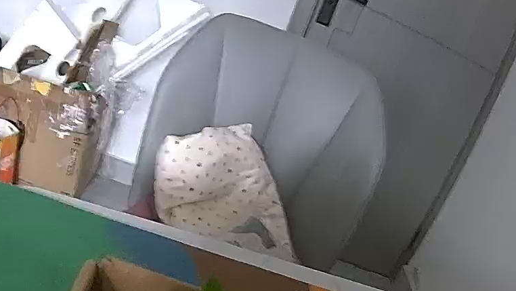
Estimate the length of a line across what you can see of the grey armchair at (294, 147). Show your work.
Physical span ≈ 45.6 cm
Edge pixels: (152, 99), (378, 176)
Span in pixels = √((378 - 152)² + (176 - 99)²) = 239 px
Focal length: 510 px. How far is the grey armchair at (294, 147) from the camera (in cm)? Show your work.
Distance = focal length × physical span / span in pixels = 510 × 45.6 / 239 = 97.3 cm
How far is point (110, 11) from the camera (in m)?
1.67
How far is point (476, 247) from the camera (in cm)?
159.4
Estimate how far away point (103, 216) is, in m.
0.48
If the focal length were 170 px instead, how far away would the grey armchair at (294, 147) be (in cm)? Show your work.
Distance = focal length × physical span / span in pixels = 170 × 45.6 / 239 = 32.4 cm
